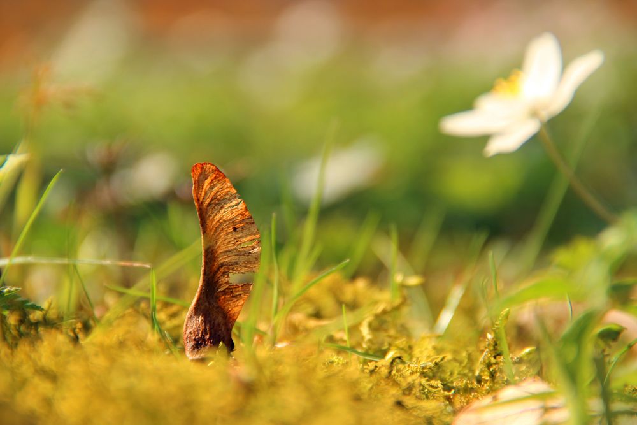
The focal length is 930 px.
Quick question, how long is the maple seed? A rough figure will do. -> 3 cm
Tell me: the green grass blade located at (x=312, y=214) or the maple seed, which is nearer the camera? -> the maple seed
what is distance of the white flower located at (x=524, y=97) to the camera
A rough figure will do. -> 22 cm
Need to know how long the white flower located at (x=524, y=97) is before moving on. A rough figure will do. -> 4 cm
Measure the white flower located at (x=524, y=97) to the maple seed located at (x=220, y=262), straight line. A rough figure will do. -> 10 cm
